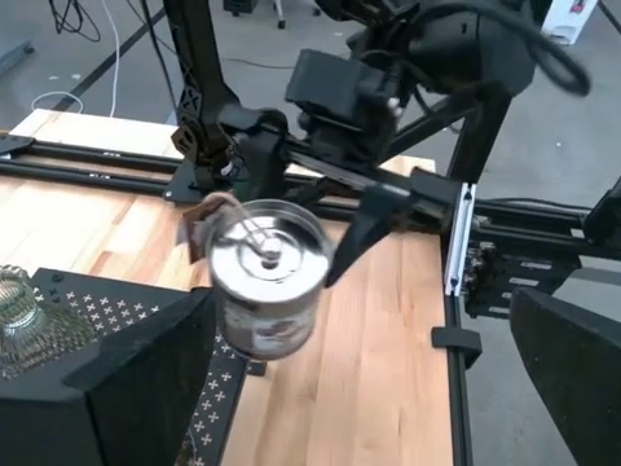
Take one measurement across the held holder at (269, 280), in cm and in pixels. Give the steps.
True size ≈ 6.9 cm
Edge pixels: (208, 264), (321, 293)
Apparent size = √((321 − 208)² + (293 − 264)²) = 117 px
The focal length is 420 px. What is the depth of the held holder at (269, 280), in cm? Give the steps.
Depth = focal length × true size / apparent size = 420 × 6.9 / 117 = 24.8 cm
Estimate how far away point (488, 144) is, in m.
0.51
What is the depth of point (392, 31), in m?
0.28
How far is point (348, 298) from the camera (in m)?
0.55
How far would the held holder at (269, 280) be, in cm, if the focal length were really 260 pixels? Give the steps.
Depth = focal length × true size / apparent size = 260 × 6.9 / 117 = 15.3 cm
